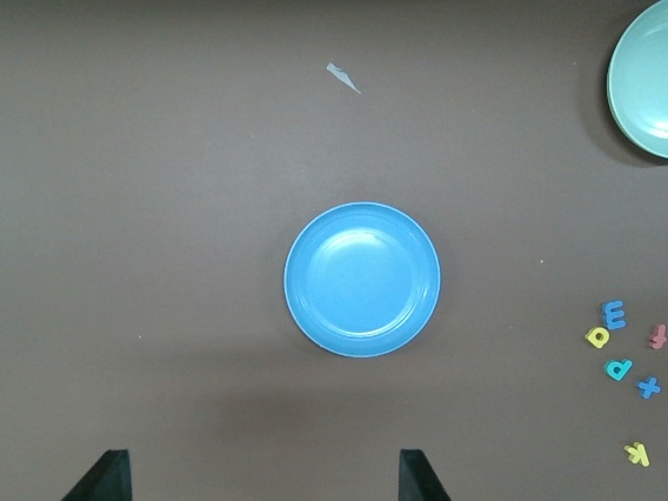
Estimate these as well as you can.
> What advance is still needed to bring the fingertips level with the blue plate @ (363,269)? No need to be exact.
43 centimetres
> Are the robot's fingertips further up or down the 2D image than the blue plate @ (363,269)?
down
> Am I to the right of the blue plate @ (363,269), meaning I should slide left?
no
